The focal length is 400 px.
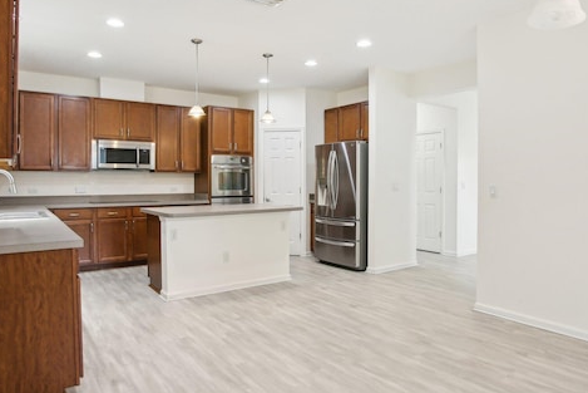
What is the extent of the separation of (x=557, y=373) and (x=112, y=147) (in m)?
5.63

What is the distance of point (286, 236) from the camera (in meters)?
5.02

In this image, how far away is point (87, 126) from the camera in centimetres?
556

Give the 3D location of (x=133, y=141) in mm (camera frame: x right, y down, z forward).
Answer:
(-2395, -832, 5902)

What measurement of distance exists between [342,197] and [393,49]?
211 cm

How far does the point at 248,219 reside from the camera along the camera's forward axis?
4.67m

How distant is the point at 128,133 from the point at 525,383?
18.1 feet

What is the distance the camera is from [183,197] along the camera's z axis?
6.64 metres

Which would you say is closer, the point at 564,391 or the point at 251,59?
the point at 564,391

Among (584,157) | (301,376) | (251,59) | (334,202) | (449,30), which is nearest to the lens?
(301,376)

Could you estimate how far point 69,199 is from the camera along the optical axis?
5.78m

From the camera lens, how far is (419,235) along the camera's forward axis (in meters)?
7.19

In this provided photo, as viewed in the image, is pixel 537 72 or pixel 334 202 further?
pixel 334 202

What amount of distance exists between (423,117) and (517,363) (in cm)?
491

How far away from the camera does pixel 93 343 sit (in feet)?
10.3

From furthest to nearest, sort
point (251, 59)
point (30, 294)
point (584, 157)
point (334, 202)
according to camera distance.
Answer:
point (334, 202) > point (251, 59) > point (584, 157) > point (30, 294)

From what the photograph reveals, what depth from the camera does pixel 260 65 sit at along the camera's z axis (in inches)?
205

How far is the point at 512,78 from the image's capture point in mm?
3558

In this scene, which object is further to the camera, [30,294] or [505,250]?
[505,250]

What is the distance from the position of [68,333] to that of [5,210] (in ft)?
10.9

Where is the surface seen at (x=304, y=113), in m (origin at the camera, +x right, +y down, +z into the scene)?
(0.16, -1.38, 6.51)

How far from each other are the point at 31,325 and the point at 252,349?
4.74 feet

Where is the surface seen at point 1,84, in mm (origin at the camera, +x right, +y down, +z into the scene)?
(-1476, -566, 1980)
